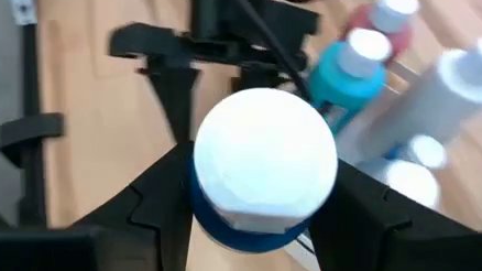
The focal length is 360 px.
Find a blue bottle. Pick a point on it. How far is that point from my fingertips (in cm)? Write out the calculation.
Where the fingertips would meet: at (249, 156), depth ≈ 10.9 cm
Blue bottle: at (265, 166), depth ≈ 7.2 cm
Forward = object depth − fingertip depth = 7.2 − 10.9 = -3.7 cm
Right of the fingertips ≈ 0.0 cm
Down from the fingertips ≈ -0.4 cm
Total distance = √(forward² + right² + down²) = √((-3.7)² + 0.0² + (-0.4)²) = 3.7 cm
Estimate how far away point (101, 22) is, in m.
0.439
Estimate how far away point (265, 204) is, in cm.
7.0
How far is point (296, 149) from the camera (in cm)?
7.3
